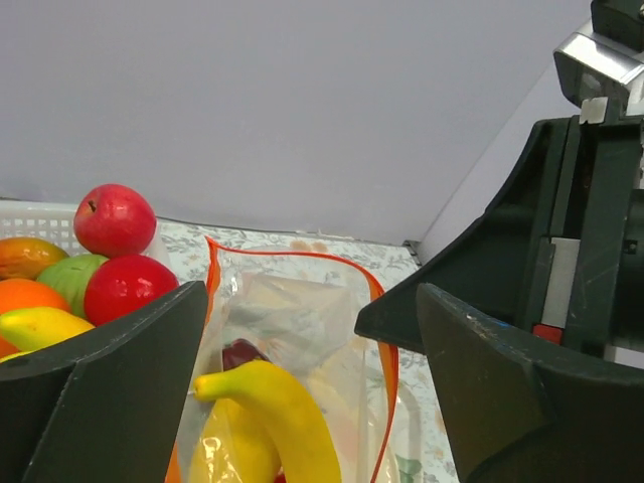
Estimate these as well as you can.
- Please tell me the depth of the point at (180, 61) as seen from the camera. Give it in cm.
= 50.0
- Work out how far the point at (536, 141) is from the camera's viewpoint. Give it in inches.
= 5.9
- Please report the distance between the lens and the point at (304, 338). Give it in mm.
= 551
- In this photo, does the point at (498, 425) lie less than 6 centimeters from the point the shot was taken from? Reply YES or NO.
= NO
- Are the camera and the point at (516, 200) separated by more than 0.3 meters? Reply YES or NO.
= NO
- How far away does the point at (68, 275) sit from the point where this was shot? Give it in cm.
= 36.1
